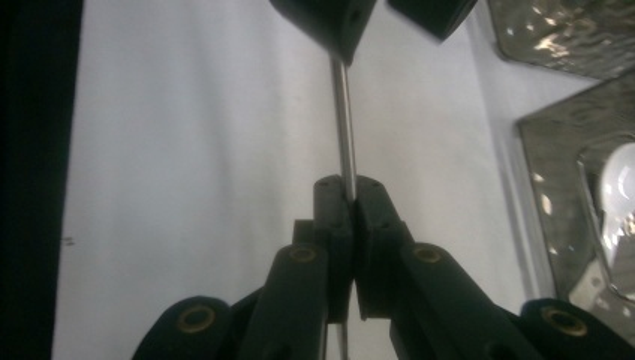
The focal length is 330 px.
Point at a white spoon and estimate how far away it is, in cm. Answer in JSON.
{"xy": [617, 171], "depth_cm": 16.9}
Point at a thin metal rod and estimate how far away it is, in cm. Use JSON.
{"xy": [349, 180], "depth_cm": 9.2}
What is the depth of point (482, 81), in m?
0.220
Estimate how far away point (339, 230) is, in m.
0.076
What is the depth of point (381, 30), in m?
0.192
